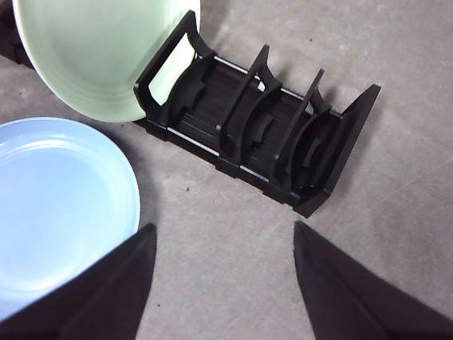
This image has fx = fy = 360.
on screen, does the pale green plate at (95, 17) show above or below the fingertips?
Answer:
The pale green plate at (95, 17) appears above the fingertips in the photo.
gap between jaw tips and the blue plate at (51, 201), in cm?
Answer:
27.0 cm from the fingertips.
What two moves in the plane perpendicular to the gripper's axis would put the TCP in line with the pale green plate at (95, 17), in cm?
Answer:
Shift 11.5 cm left and 6.4 cm up.
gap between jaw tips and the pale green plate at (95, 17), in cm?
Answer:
27.4 cm from the fingertips.
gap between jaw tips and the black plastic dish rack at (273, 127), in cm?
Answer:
24.4 cm from the fingertips.
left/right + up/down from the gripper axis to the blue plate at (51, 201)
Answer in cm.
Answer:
Move 16.1 cm left and 9.7 cm down.
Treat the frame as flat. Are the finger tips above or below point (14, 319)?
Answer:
In the frame, the finger tips are above point (14, 319).
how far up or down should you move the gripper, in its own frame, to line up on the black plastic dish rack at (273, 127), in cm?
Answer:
Shift 3.8 cm down.
